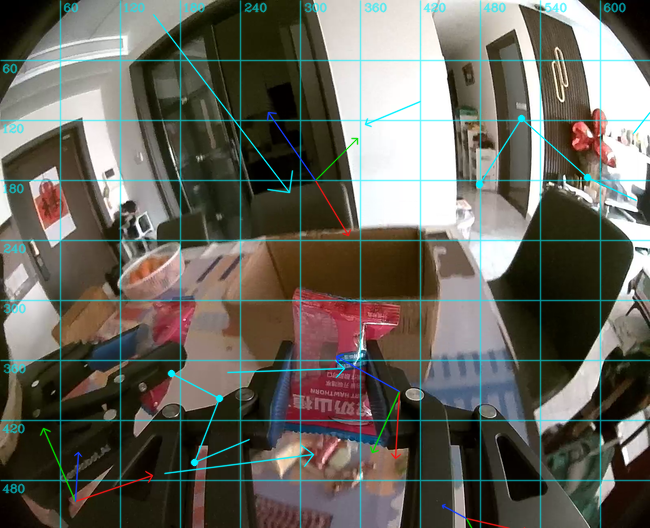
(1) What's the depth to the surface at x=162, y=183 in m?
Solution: That's 1.61 meters.
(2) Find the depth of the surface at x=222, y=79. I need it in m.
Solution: It's roughly 1.14 meters from the lens.
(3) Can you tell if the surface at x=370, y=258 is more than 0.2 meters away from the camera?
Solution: yes
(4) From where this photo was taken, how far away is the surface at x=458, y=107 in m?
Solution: The depth is 3.09 meters.
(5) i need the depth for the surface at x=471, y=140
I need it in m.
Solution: Looks like 2.72 meters.
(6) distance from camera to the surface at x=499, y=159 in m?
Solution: Close to 2.43 meters.
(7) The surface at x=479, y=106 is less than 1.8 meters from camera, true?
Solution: no
